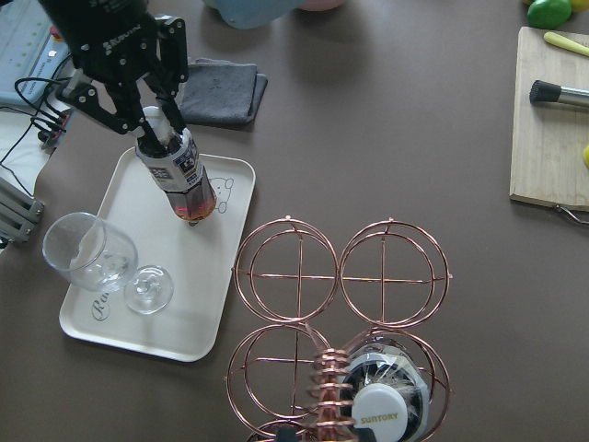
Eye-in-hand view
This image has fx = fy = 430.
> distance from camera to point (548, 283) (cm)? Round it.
Somewhere near 57 cm.
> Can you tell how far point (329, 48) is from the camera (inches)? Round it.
It's about 29 in away.
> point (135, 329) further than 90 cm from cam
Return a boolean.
false
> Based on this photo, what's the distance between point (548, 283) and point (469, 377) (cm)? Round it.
It comes to 17 cm.
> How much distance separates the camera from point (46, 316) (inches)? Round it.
Estimated at 23 in.
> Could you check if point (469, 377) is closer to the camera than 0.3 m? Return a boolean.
false
